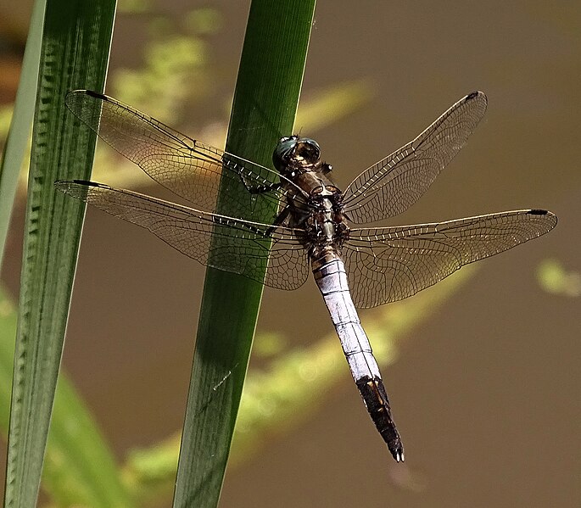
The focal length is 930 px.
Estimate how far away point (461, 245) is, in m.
0.13
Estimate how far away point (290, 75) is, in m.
0.10
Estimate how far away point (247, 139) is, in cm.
10.4
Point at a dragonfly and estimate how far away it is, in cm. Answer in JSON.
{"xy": [306, 219], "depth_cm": 13.1}
